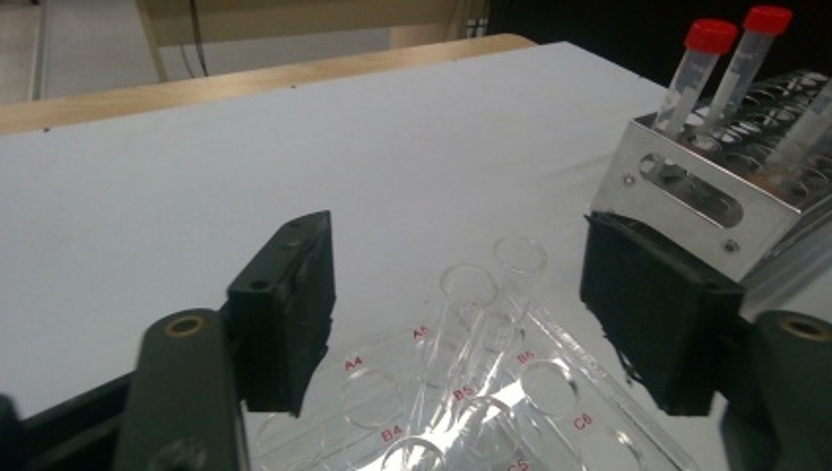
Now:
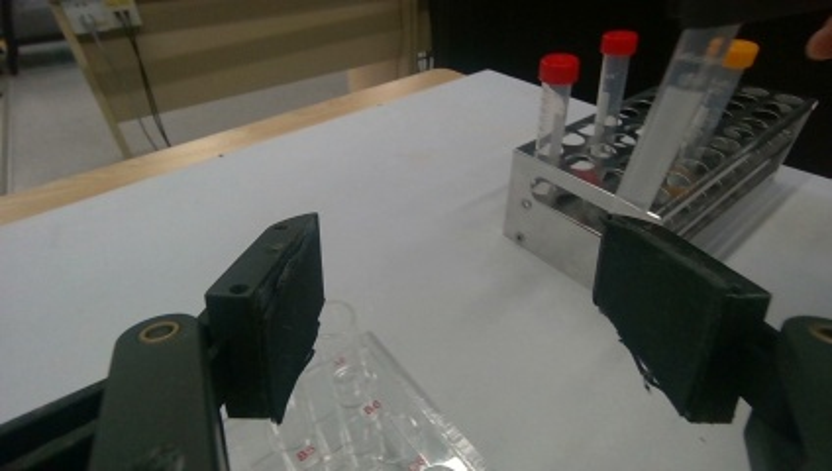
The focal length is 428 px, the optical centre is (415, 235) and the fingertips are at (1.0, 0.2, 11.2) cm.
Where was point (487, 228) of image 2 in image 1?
[573, 201]
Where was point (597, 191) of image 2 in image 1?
[723, 174]
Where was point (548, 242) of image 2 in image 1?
[649, 220]
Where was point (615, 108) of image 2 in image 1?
[740, 92]
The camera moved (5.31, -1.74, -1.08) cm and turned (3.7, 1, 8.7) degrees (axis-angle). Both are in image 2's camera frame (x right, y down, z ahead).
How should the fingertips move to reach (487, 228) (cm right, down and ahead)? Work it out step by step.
Match in image 1: (573, 201)
Lens distortion: small
Corrected for the turn = (573, 201) rotated by (-3.7, -1, -8.7) degrees = (559, 206)
Parallax in x = 559 - 487 = 72 px
Pixels from centre = 559 - 415 = 144 px
Depth = (focal length * move right - pixels from centre * move ahead) / parallax = (428 * 5.31 - 144 * (-1.08)) / 72 = (2272.68 - (-155.52)) / 72 = 2428.2 / 72 = 33.7 cm
Right of the camera = (x - centre x) * depth / focal length = (487 - 415) * 33.7 / 428 = 5.7 cm
Down from the camera = (y - centre y) * depth / focal length = (228 - 235) * 33.7 / 428 = -0.6 cm
From the fingertips = (right, down, depth) - fingertips = (5.7, -0.6, 33.7) - (1.0, 0.2, 11.2) = (4.7, -0.8, 22.5) cm
Between the fingers? no
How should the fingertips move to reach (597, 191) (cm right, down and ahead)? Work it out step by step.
Match in image 1: (723, 174)
Lens distortion: small
Corrected for the turn = (723, 174) rotated by (-3.7, -1, -8.7) degrees = (698, 158)
Parallax in x = 698 - 597 = 101 px
Pixels from centre = 698 - 415 = 283 px
Depth = (focal length * move right - pixels from centre * move ahead) / parallax = (428 * 5.31 - 283 * (-1.08)) / 101 = (2272.68 - (-305.64)) / 101 = 2578.32 / 101 = 25.5 cm
Right of the camera = (x - centre x) * depth / focal length = (597 - 415) * 25.5 / 428 = 10.8 cm
Down from the camera = (y - centre y) * depth / focal length = (191 - 235) * 25.5 / 428 = -2.6 cm
From the fingertips = (right, down, depth) - fingertips = (10.8, -2.6, 25.5) - (1.0, 0.2, 11.2) = (9.8, -2.8, 14.3) cm
Between the fingers? no
